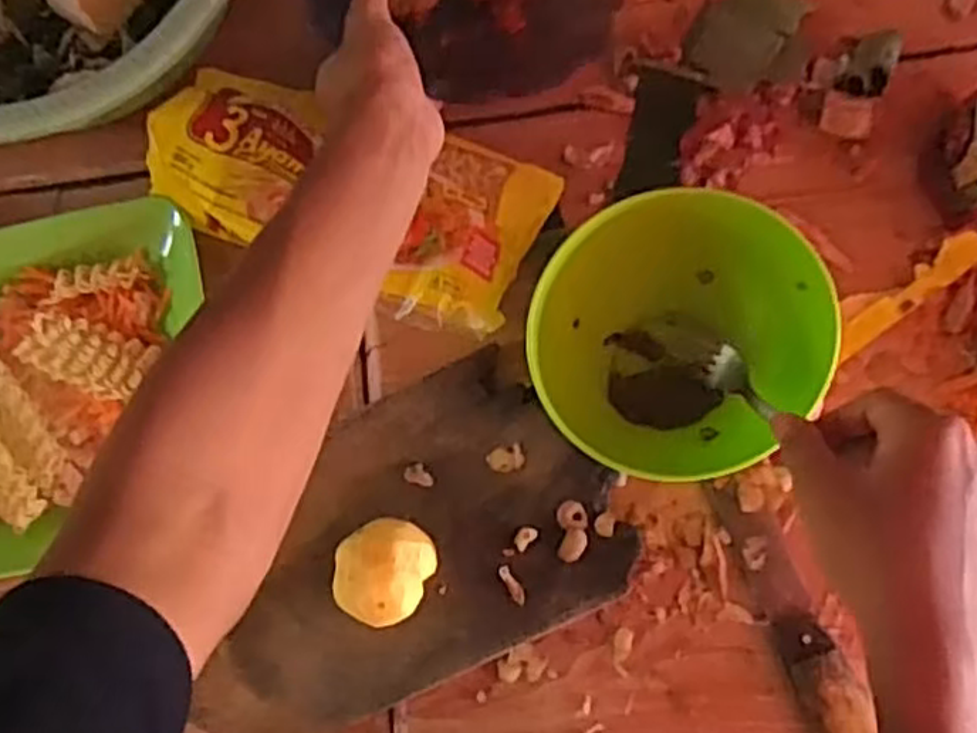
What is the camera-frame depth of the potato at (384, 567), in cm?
52.6
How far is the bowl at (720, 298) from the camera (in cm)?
50.0
